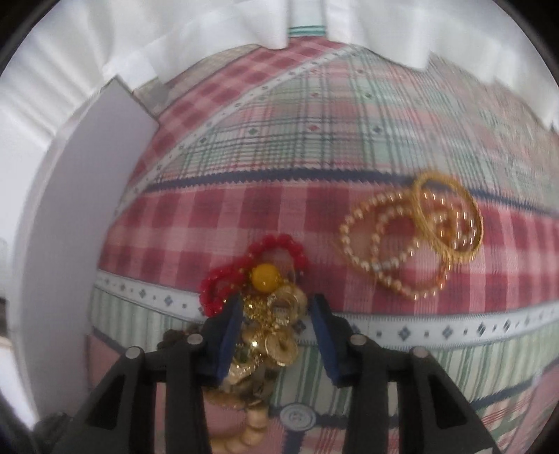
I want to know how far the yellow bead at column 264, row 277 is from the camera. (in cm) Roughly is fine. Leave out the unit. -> 12
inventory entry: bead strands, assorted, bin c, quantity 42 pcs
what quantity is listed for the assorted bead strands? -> 42 pcs
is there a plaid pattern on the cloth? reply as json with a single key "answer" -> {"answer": "yes"}
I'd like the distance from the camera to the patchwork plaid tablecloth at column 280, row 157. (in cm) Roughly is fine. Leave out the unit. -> 16
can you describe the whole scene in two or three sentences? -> a plaid cloth in reds, greens and whites covers the surface, with some beaded jewelry lying on it. two dark gripper fingers come in from the bottom near a cluster with red and gold-toned beads, and another bunch of strands sits off to the right. there's a pale box-like object on the left and white fabric along the top.
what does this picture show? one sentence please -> a dark two-fingered gripper is reaching toward a pile of beaded jewelry on a plaid cloth.
